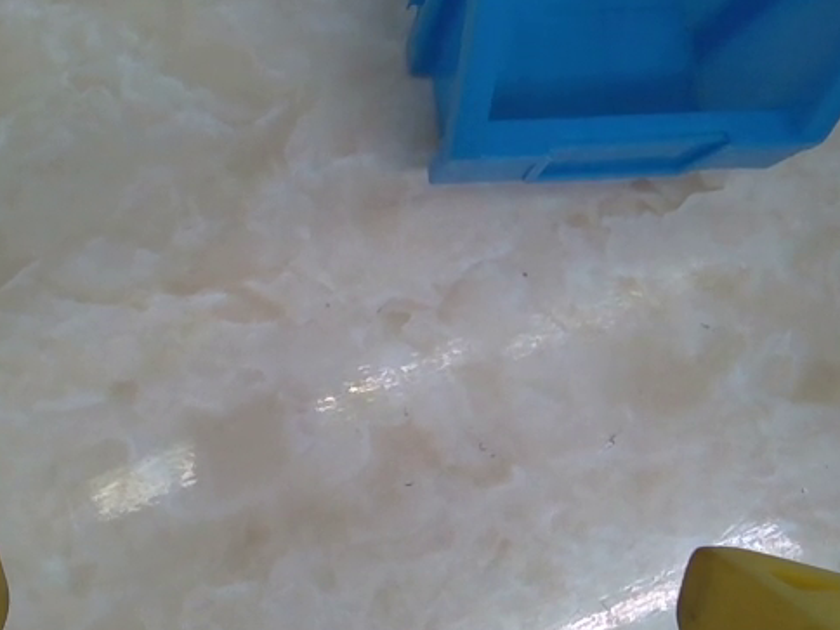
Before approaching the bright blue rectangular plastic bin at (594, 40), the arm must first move 120 millimetres right and 53 millimetres up.
